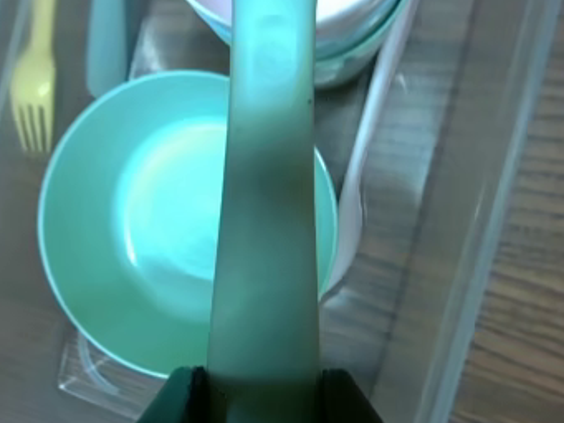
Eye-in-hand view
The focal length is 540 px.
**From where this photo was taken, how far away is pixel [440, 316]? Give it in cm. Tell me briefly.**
It's about 25.5 cm away.

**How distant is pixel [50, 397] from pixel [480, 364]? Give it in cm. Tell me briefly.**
Just about 22.2 cm.

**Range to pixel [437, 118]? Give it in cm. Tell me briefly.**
Approximately 25.5 cm.

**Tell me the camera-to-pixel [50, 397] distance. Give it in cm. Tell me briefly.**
Roughly 28.6 cm from the viewpoint.

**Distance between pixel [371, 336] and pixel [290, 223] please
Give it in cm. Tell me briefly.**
Estimated: 18.5 cm.

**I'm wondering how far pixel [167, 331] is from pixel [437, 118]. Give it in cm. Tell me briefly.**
I get 15.8 cm.

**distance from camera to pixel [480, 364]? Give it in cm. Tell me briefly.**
Approximately 25.3 cm.

